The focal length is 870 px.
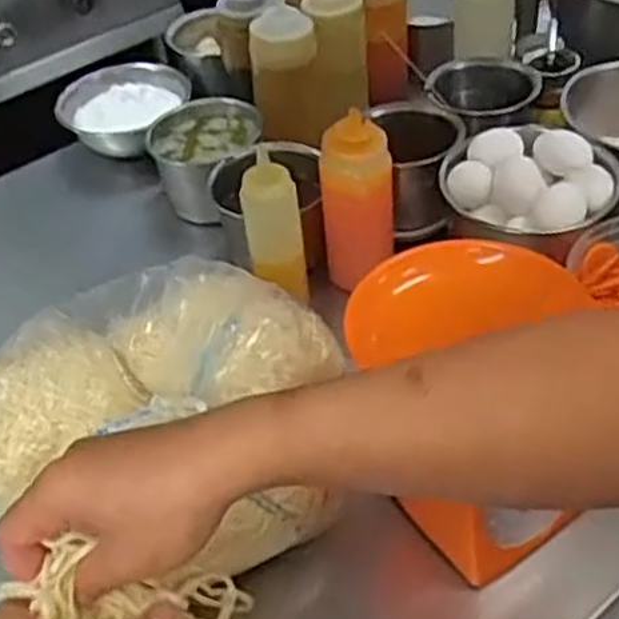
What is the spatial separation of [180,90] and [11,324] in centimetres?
36.1

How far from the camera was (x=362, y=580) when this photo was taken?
628 millimetres

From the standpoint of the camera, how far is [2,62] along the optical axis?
1821 mm

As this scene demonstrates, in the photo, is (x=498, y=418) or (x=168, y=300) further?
(x=168, y=300)

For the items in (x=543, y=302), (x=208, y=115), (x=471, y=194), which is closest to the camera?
(x=543, y=302)

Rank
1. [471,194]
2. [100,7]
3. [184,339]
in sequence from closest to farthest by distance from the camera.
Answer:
1. [184,339]
2. [471,194]
3. [100,7]

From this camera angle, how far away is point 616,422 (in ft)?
1.256

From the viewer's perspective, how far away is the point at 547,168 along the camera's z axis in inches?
31.81

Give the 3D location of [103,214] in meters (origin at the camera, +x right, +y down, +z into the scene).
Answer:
(-0.253, -0.117, 1.065)

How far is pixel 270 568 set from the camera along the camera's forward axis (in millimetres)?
618

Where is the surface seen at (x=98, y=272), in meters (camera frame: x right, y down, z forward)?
(-0.265, -0.046, 1.090)

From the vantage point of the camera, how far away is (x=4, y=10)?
174.7 centimetres

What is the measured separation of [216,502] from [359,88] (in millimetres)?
653

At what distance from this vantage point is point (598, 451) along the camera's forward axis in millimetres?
388

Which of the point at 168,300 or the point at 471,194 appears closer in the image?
the point at 168,300

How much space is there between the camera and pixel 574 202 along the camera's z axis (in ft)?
2.468

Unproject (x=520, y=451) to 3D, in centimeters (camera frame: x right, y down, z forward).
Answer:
(9.6, 6.5, 39.8)

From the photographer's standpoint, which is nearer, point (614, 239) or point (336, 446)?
point (336, 446)

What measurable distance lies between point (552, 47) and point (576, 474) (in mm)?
699

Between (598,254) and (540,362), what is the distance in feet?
1.239

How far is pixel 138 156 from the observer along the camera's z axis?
102.6 centimetres

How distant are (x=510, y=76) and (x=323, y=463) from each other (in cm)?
66.7

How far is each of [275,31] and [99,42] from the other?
123.2 cm
